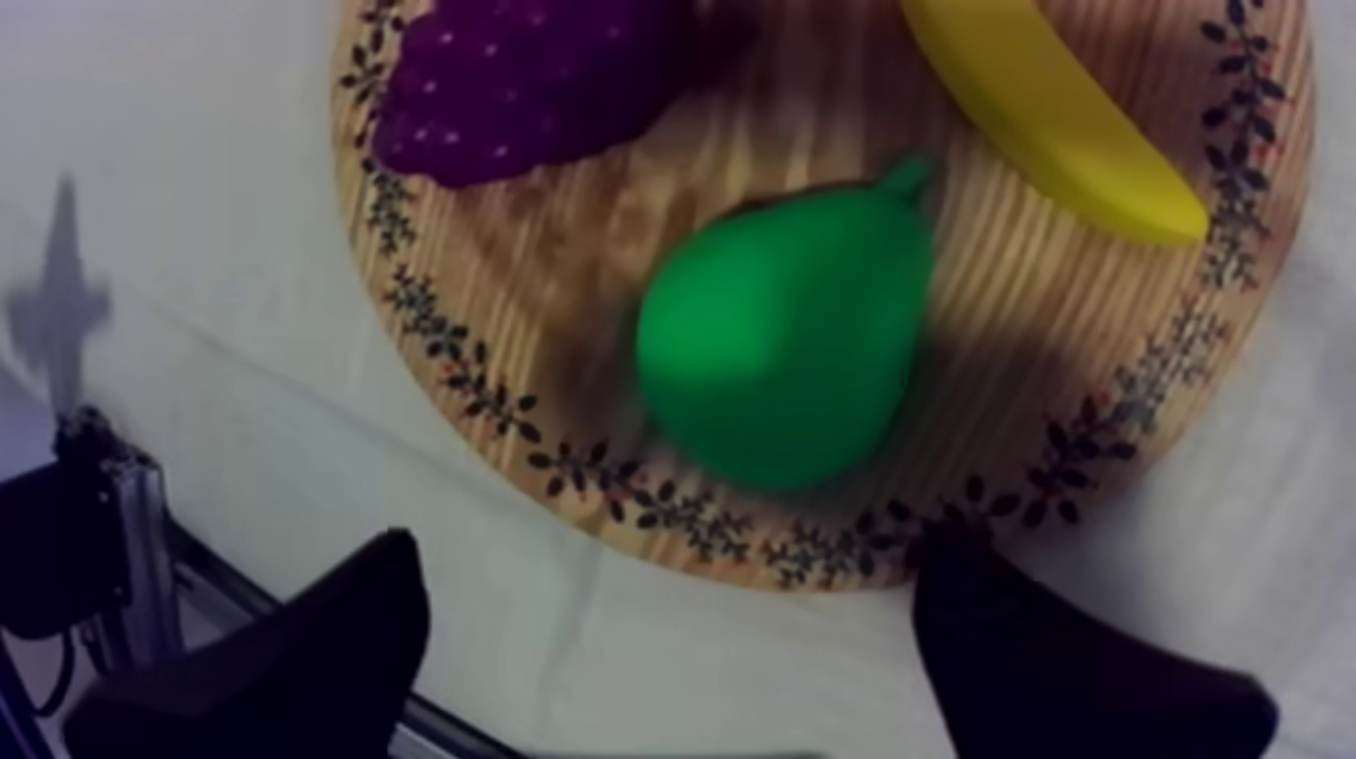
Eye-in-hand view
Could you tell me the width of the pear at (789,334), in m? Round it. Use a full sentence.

For the pear at (789,334), the width is 0.07 m.

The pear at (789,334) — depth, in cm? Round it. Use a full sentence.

The pear at (789,334) appears at a camera distance of 16 cm.

